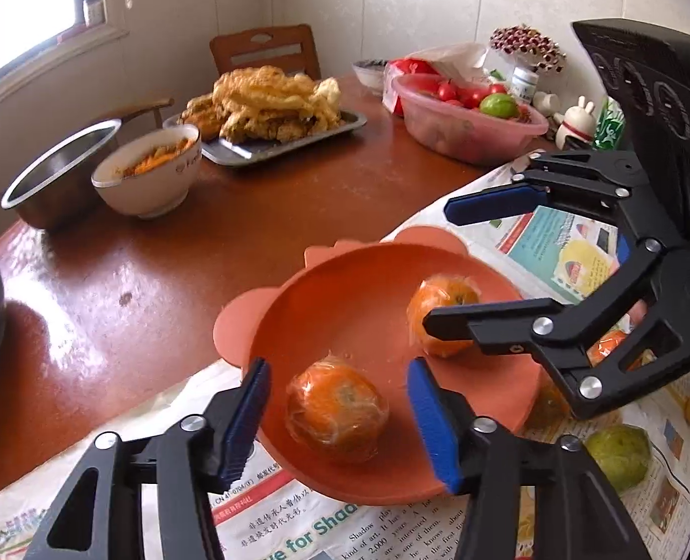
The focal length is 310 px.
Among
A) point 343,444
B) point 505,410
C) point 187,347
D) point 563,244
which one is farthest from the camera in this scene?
point 563,244

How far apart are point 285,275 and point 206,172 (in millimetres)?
190

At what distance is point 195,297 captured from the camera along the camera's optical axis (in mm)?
189

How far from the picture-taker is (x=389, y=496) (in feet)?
0.31

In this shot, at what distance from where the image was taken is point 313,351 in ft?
0.51

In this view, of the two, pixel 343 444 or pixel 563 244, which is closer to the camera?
pixel 343 444

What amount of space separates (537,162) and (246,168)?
0.27 m

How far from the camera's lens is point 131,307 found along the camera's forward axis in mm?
181

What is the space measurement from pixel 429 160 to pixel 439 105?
0.232ft

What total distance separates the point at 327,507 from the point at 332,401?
54 millimetres

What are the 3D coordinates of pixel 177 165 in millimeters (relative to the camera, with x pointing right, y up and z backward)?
(-137, 96, -216)

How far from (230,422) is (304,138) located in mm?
305

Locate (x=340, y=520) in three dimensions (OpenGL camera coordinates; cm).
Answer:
(-0.1, -10.5, -10.6)

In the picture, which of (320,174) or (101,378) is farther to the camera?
(320,174)

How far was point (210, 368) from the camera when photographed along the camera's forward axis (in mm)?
151

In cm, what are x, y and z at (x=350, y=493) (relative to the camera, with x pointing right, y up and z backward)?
(0.2, -8.0, -9.5)

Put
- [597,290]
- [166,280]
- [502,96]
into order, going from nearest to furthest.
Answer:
[597,290], [166,280], [502,96]

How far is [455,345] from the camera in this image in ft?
0.48

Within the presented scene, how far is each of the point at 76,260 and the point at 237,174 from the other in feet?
0.62

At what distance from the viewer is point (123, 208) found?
0.711 ft

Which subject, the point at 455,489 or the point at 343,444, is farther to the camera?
the point at 343,444

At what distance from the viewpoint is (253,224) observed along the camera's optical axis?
241 mm

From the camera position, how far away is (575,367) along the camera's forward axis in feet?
0.24
